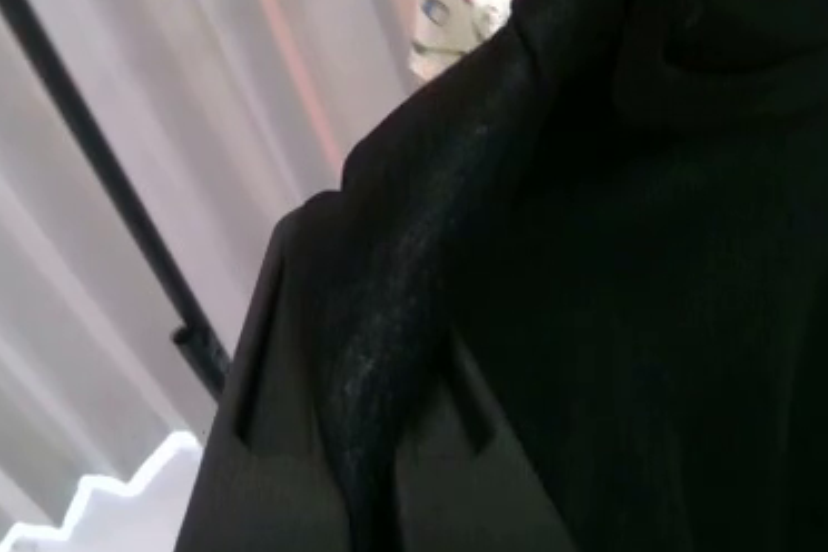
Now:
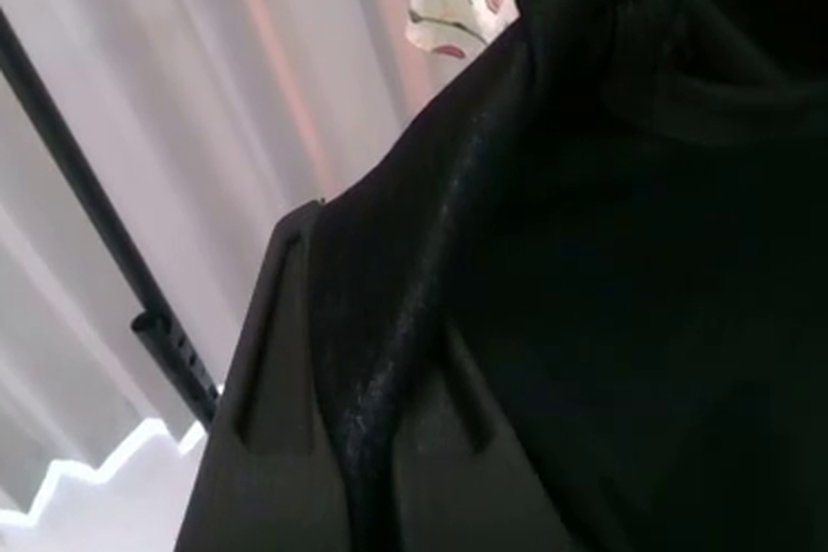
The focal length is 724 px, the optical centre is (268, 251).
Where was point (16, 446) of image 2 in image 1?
[49, 461]
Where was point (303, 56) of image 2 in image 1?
[325, 74]
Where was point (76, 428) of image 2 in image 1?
[107, 442]
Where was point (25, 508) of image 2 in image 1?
[57, 523]
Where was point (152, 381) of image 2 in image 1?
[185, 394]
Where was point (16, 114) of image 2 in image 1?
[48, 136]
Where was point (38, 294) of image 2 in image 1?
[70, 311]
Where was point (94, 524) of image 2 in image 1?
[126, 536]
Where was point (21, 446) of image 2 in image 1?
[53, 461]
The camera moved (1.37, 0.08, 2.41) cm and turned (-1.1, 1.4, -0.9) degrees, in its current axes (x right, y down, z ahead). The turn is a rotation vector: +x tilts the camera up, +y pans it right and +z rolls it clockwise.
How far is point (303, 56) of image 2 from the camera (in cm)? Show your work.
In image 1: (325, 74)
Lens distortion: small
With the camera's turn undone = (325, 74) rotated by (1.1, -1.4, 0.9) degrees = (310, 60)
Disparity in x = 310 - 303 = 7 px, too small to triangulate
Estimated depth ≈ 114.9 cm
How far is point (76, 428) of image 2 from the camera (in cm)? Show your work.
In image 1: (107, 442)
Lens distortion: small
With the camera's turn undone = (107, 442) rotated by (1.1, -1.4, 0.9) degrees = (86, 426)
Disparity in x = 86 - 76 = 10 px
Pixels from centre = 86 - 268 = -182 px
Depth = (focal length × move right - pixels from centre × move ahead) / disparity = (724 × 1.37 - (-182) × 2.41) / 10 = (991.88 - (-438.62)) / 10 = 1430.5 / 10 = 143.1 cm
